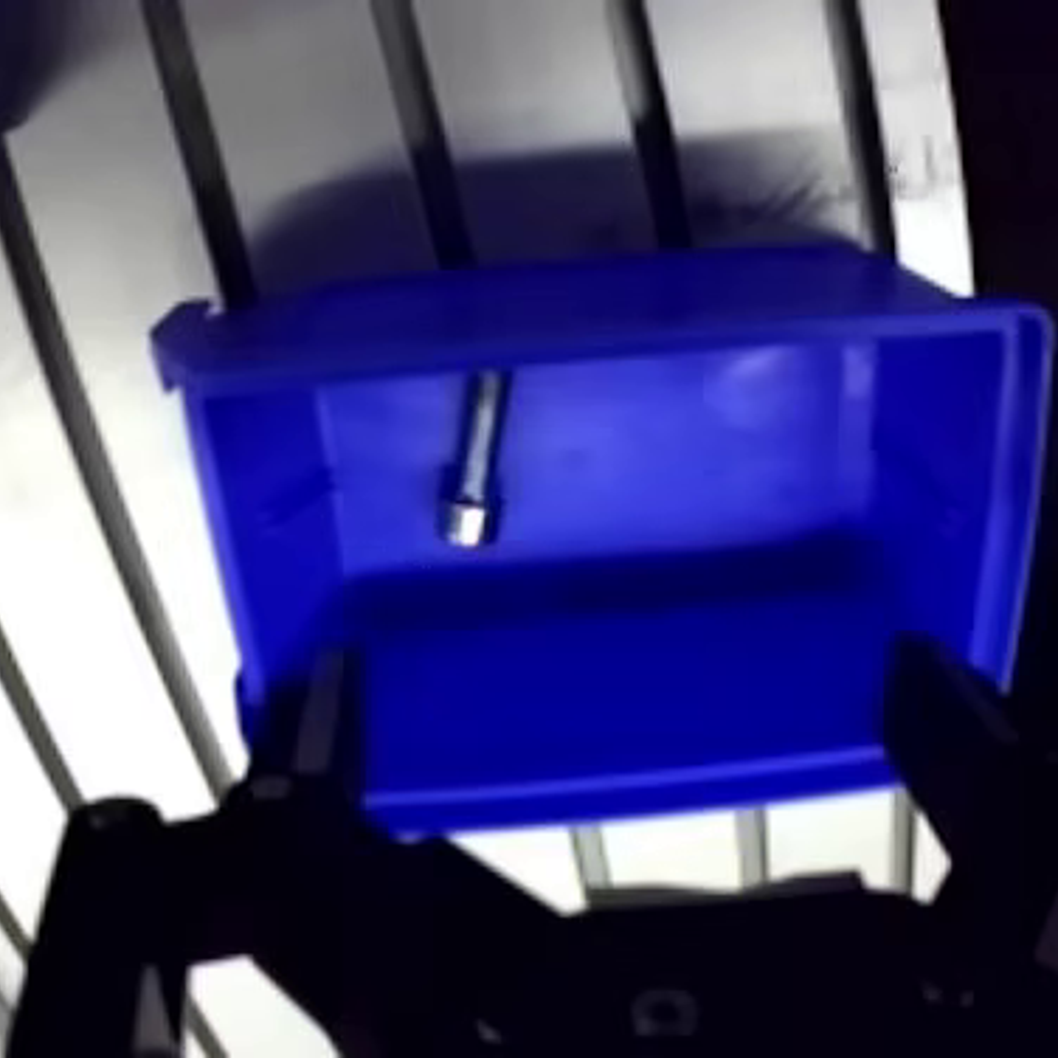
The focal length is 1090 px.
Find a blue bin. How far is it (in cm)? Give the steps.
Position in the image: (952, 451)
Opposite edges: (595, 262), (652, 813)
Apparent size = √((652 - 595)² + (813 - 262)²) = 554 px
Physical size ≈ 11.4 cm
Depth = focal length × physical size / apparent size = 1090 × 11.4 / 554 = 22.4 cm
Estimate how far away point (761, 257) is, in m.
0.217
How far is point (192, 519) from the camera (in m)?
0.269
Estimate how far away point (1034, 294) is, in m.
1.133
